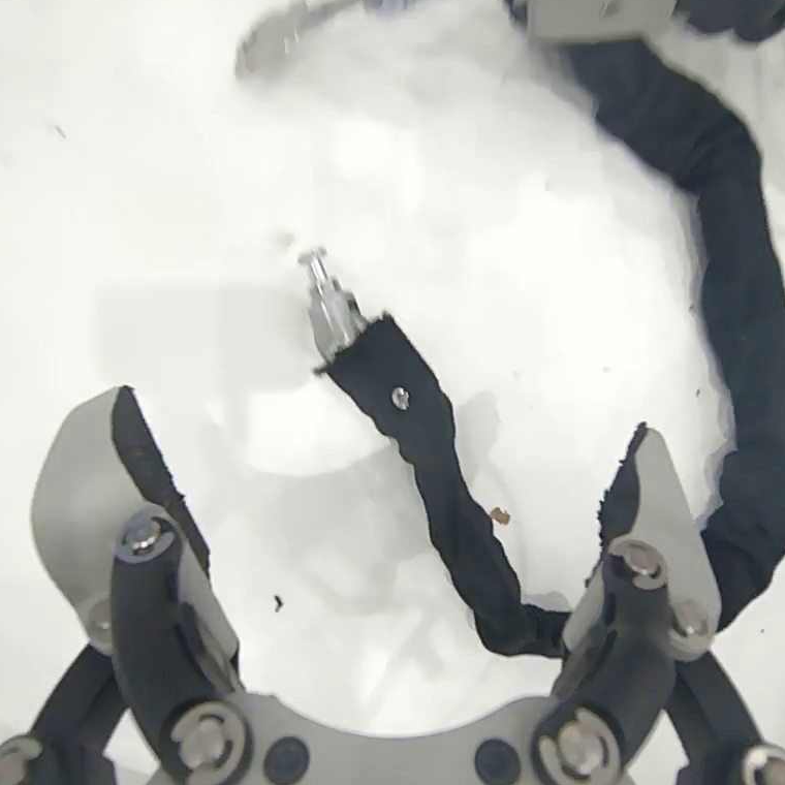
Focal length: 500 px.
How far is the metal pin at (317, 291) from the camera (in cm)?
17.6
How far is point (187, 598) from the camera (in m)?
0.078
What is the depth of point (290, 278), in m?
0.177
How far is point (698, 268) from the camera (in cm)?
20.8
